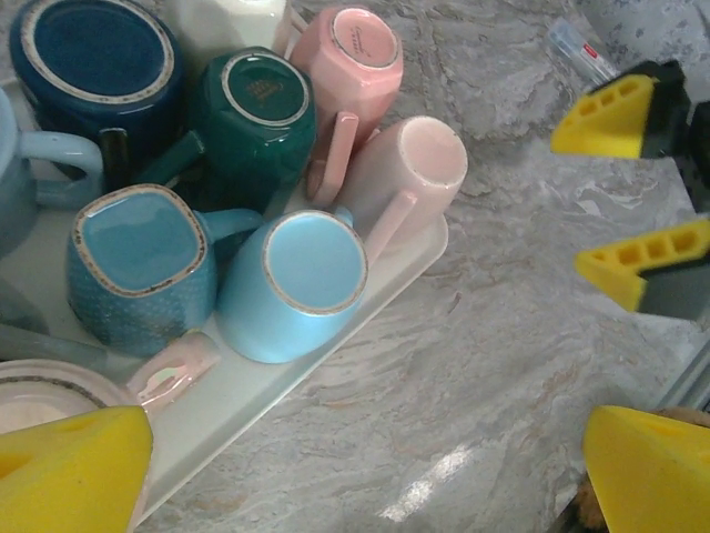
**Question:** Viewing this photo upside down, on which side of the light blue mug at 292,291 does the pink mug at 403,180 appear: left or right?
(1) left
(2) right
**Answer:** (1)

**Question:** Tapping the pink mug at 403,180 on its right side as the camera sees it: will that move the pink mug at 403,180 away from the light blue mug at 292,291?
(1) yes
(2) no
**Answer:** (2)

**Question:** If an object sitting exactly at the photo's centre swapped places with the tray at 233,396, which way would the tray at 233,396 move, left or right?
(1) left
(2) right
**Answer:** (2)

